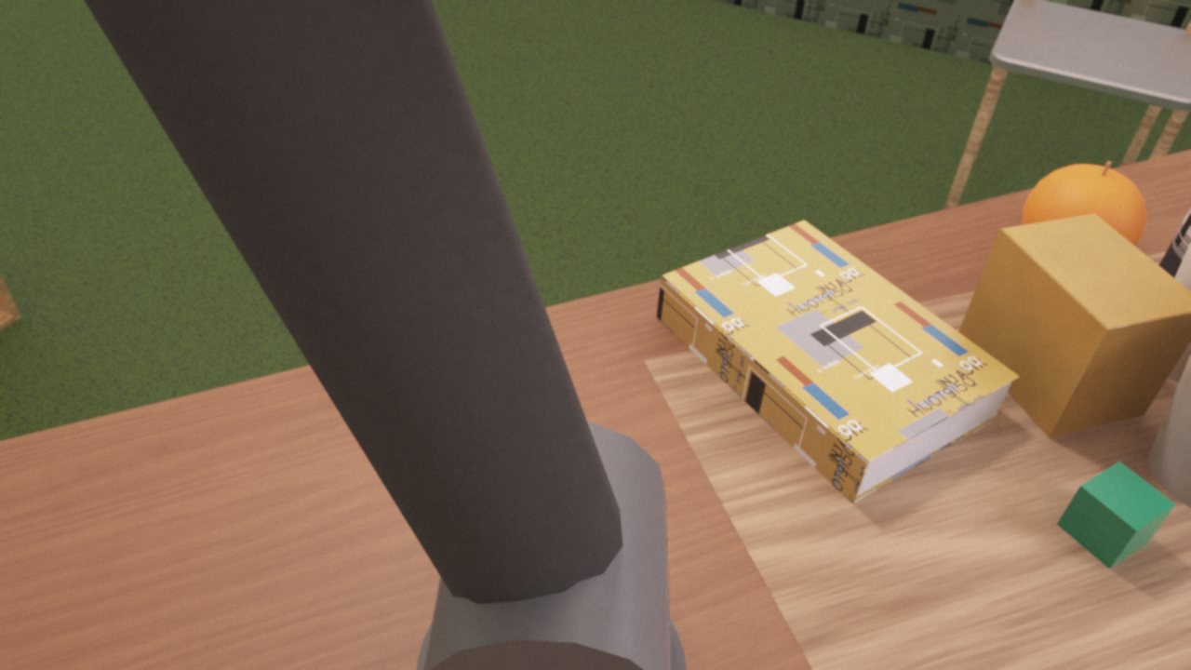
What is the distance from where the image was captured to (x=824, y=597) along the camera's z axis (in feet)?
1.50

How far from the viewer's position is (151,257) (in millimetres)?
2149

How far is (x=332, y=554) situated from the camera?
0.47m

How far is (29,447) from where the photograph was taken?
510 millimetres

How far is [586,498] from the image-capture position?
295mm

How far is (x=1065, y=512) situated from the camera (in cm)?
49.1

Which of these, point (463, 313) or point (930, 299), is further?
point (930, 299)

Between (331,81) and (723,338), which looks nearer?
(331,81)

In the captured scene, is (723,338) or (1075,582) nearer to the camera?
(1075,582)

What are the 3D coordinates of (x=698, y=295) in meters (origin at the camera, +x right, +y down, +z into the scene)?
(0.064, -0.025, 0.578)

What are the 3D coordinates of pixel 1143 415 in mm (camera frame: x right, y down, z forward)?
(334, 49, 562)

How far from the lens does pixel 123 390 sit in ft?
6.00

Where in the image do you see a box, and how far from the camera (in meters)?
(1078, 322), 0.508 meters

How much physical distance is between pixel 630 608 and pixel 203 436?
12.48 inches

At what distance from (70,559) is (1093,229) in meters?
0.60

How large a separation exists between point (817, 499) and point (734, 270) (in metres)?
0.17

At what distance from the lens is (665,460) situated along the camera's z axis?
522 mm

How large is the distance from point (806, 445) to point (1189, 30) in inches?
89.73
